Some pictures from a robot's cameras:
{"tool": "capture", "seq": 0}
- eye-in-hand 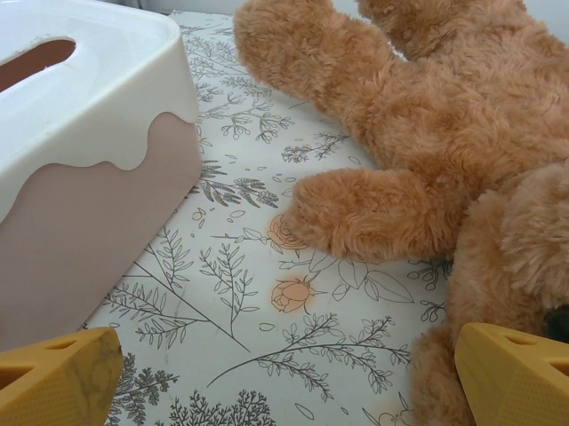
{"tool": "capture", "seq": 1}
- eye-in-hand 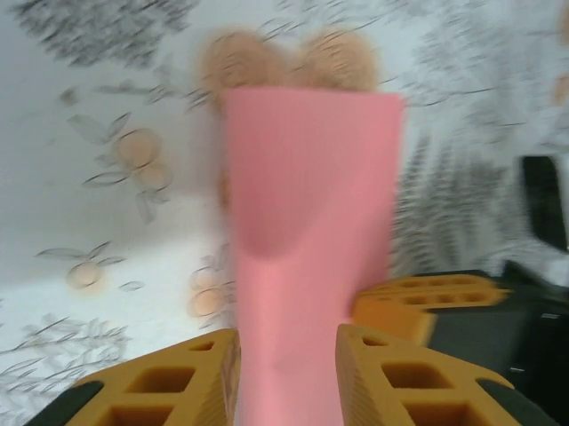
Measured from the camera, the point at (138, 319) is 121 millimetres away.
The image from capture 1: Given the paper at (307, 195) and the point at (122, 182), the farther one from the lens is the paper at (307, 195).
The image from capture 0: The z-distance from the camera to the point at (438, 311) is 165 millimetres.
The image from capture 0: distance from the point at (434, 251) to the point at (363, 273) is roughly 36 millimetres
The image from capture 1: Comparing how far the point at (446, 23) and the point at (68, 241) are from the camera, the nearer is the point at (68, 241).
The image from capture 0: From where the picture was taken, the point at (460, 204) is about 146 millimetres away.
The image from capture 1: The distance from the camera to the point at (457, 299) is 148 millimetres.
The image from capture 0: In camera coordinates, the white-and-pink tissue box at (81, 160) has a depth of 124 millimetres.
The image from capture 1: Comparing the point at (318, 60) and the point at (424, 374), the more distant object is the point at (318, 60).
